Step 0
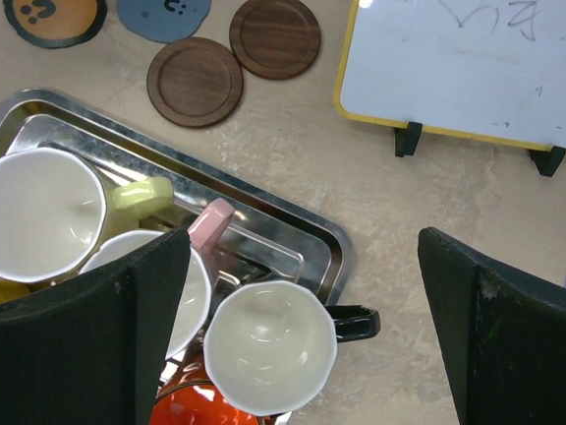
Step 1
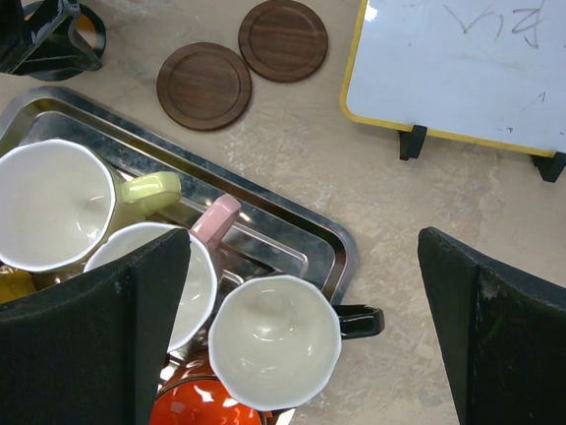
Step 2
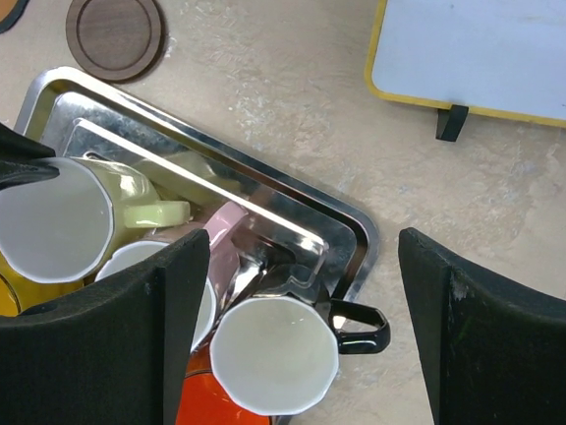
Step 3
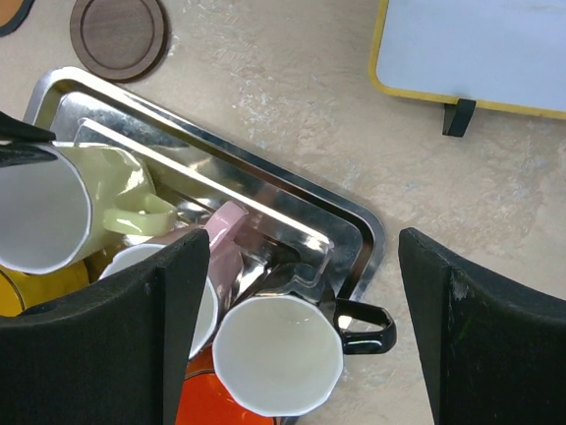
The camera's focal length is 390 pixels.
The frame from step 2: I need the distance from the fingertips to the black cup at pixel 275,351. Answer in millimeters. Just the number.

145

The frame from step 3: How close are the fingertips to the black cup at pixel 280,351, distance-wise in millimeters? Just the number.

140

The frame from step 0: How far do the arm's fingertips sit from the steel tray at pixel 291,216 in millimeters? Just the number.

211

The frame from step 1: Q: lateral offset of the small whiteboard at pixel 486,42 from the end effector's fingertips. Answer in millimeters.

159 to the right

